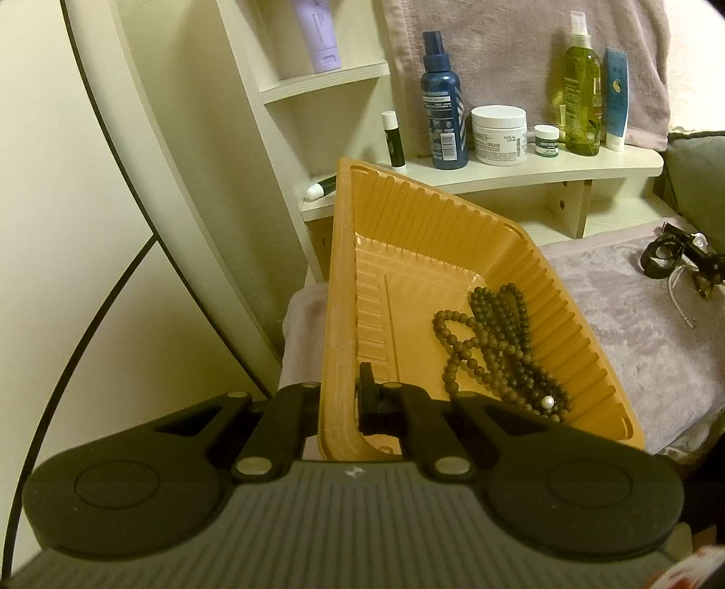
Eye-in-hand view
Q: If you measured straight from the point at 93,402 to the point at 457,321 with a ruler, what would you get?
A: 14.3 inches
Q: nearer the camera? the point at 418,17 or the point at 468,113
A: The point at 418,17
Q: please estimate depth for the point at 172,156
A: 14.7 inches
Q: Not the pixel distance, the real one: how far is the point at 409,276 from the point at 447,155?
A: 5.8 inches
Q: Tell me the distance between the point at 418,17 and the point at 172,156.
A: 13.6 inches
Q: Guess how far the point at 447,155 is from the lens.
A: 13.0 inches
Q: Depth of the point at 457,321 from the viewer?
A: 10.5 inches
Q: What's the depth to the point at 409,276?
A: 11.3 inches
